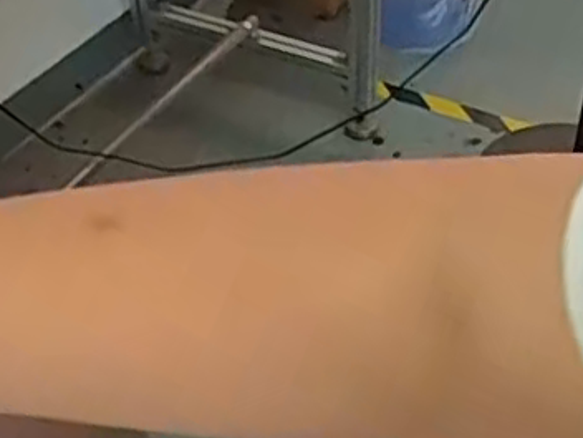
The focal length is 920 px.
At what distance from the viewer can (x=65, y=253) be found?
247 millimetres

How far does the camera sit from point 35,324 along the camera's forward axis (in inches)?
9.57

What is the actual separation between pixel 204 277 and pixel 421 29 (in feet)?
5.536

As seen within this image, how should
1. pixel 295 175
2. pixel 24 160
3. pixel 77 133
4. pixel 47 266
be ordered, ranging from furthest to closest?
pixel 77 133
pixel 24 160
pixel 295 175
pixel 47 266

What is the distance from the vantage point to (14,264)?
0.812 ft

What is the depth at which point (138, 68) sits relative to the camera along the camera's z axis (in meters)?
1.789

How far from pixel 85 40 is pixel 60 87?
0.360 ft

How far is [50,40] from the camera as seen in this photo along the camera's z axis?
1.656m

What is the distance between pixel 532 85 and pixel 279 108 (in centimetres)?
50.6

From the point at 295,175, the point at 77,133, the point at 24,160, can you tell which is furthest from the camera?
the point at 77,133

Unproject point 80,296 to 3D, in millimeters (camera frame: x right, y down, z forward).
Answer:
(-55, 20, 245)

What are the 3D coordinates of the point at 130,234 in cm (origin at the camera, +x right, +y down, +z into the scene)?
(-4.4, 0.4, 25.2)

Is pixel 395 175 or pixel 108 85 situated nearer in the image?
pixel 395 175

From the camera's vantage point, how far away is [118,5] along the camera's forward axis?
67.51 inches

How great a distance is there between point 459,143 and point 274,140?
34.2cm

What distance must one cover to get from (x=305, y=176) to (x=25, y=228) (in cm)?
8.0

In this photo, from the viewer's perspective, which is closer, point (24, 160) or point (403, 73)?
point (24, 160)

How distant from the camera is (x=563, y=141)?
5.376 ft

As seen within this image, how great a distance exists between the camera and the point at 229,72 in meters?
1.620

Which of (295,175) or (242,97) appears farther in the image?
(242,97)

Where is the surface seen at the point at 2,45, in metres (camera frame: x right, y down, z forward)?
(-0.499, -0.299, 1.584)

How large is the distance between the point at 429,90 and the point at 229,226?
1.666m

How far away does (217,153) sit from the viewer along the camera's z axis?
67.04 inches
